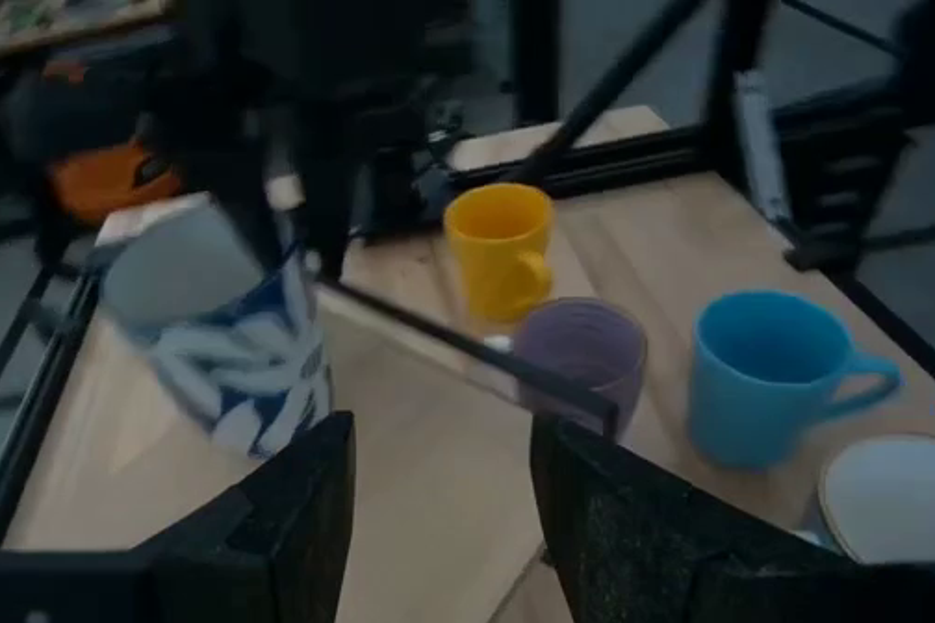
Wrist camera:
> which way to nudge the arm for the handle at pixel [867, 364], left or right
right
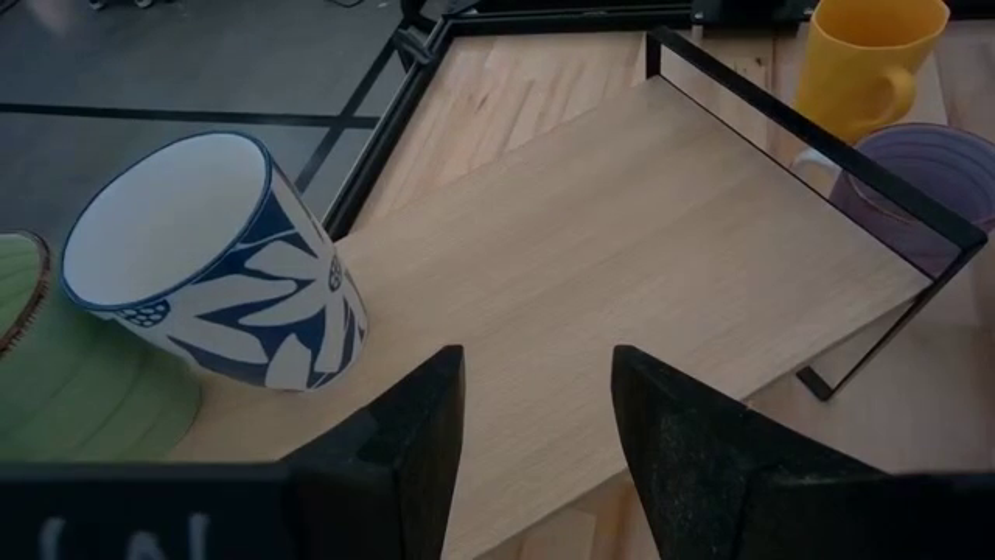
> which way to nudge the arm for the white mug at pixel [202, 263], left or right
left
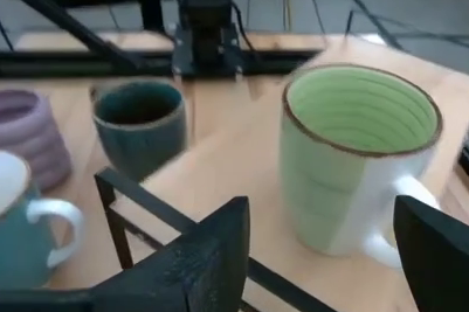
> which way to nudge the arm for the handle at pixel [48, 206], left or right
left
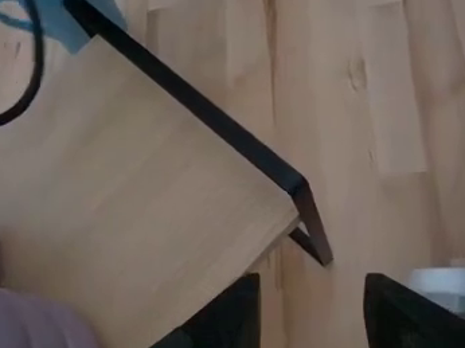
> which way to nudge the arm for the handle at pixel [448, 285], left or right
right
